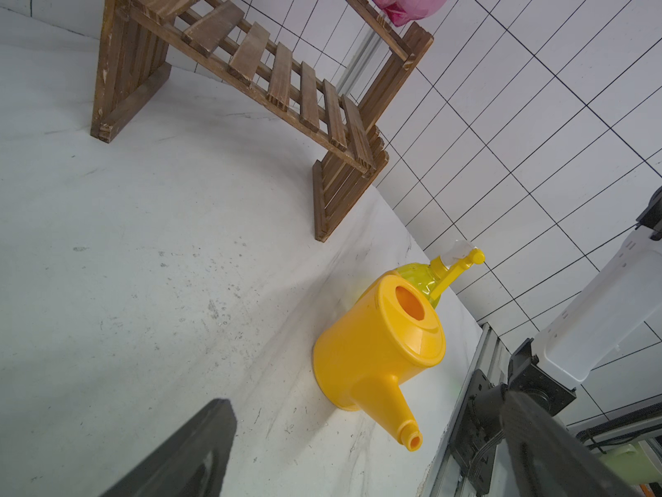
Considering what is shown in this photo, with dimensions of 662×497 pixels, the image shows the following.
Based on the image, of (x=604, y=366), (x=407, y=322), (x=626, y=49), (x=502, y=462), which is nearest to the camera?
(x=407, y=322)

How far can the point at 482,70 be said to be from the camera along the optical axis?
0.589 metres

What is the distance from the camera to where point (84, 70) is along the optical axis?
1.216 ft

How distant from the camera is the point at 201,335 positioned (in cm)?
26.6

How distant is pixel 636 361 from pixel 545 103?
1.714 ft

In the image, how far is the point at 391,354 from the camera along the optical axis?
0.243 metres

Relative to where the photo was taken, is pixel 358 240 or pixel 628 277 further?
pixel 358 240

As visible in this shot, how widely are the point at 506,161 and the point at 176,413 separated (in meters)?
0.697

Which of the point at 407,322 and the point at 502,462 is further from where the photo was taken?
the point at 502,462

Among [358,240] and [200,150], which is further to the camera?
[358,240]

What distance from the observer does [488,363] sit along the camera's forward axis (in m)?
0.555

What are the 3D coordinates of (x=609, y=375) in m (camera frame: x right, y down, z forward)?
(0.587, 0.250, 0.530)

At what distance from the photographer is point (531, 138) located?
55.7 centimetres

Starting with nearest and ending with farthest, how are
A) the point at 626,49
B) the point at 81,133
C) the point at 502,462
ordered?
the point at 81,133
the point at 502,462
the point at 626,49

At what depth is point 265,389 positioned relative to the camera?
27.0 cm

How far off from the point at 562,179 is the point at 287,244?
0.572 m

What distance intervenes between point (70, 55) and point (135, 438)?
1.375 feet

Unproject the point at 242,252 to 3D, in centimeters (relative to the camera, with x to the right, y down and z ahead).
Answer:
(-10.5, 0.4, 35.0)

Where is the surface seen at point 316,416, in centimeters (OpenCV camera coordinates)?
(-1.3, 15.8, 28.3)

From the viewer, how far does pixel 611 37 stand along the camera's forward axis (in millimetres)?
463

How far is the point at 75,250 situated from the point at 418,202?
2.161 feet

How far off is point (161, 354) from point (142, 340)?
0.059 ft

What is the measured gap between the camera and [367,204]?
0.653 m
